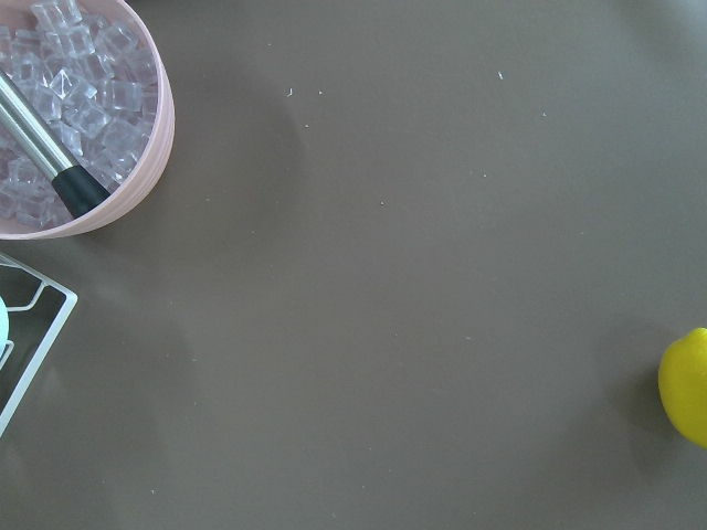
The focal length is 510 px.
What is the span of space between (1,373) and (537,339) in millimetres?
452

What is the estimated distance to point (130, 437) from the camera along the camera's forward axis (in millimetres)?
427

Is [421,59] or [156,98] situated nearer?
[156,98]

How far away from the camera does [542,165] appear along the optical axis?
434 millimetres

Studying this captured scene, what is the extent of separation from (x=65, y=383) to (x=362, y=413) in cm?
25.3

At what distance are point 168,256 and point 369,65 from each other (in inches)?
9.52

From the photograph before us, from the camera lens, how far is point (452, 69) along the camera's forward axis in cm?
44.8

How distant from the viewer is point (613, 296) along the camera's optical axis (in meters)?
0.419

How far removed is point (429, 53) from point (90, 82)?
0.283m

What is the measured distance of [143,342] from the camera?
17.15 inches

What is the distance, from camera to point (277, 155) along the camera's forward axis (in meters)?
0.448

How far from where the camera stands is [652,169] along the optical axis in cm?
42.8

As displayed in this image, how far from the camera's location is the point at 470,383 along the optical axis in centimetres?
41.7

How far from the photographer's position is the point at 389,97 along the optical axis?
0.448 metres

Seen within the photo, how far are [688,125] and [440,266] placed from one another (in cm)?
24.1

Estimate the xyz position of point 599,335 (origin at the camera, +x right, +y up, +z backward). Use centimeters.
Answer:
(19.9, -5.4, -41.6)

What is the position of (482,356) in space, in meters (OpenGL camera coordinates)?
(0.104, -0.072, -0.419)

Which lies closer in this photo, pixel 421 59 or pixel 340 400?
pixel 340 400

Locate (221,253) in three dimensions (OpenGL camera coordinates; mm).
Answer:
(-114, 13, -441)

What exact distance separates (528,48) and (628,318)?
9.63 inches
